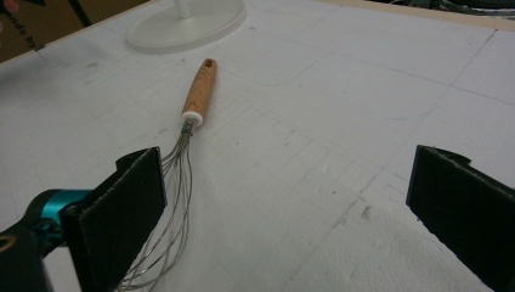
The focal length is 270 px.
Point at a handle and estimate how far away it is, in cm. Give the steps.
Location: (201, 90)
Endpoints: (191, 88), (211, 94)
Size in the image = sqrt((211 - 191)**2 + (94 - 88)**2) = 21 px
Real size ~ 2.1 cm
Distance from the camera = focal length * real size / size in the image = 270 * 2.1 / 21 = 27.0 cm
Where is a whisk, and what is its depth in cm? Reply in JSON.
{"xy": [162, 252], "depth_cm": 17.0}
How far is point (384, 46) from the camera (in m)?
0.294
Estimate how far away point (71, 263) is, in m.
0.176
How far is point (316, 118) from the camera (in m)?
0.234
